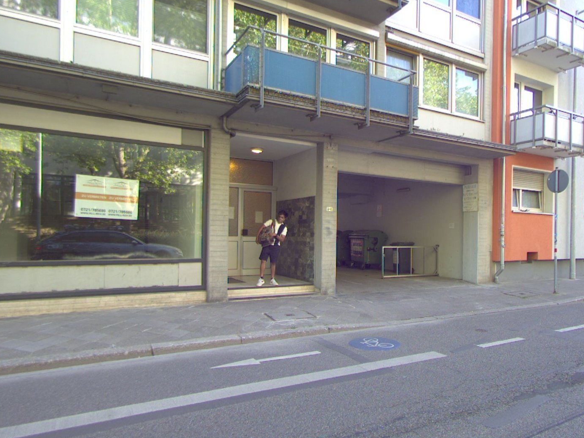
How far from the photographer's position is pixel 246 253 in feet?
36.9

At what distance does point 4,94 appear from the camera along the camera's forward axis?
6.98 meters

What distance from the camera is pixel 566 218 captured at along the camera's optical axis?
1354 cm

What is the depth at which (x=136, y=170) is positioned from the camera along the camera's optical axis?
39.3 ft

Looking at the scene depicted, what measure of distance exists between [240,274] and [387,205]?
6961 mm

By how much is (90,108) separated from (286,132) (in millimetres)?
3735

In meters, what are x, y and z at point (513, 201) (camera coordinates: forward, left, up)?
(12.89, -7.13, 0.55)

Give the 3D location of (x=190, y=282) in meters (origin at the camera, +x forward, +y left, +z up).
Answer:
(8.21, 1.96, -1.19)

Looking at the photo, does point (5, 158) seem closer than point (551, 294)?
No

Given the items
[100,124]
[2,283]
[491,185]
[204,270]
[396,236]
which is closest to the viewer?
[2,283]

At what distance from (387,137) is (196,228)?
16.1 ft

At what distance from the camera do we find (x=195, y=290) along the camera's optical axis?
8.20m

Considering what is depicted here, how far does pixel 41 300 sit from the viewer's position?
7.15m

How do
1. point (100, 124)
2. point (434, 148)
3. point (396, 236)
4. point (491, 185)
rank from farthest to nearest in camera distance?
point (396, 236) → point (491, 185) → point (434, 148) → point (100, 124)

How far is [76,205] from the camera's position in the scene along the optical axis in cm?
742

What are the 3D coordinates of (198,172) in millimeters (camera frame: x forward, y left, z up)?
(8906, 1960, 930)

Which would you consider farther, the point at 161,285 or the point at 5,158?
the point at 5,158

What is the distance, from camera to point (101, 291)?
7.55 m

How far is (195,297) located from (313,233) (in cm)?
300

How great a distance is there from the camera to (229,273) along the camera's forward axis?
1102cm

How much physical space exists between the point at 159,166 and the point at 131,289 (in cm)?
444

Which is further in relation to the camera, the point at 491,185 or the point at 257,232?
the point at 491,185

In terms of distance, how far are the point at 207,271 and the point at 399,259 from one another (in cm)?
791
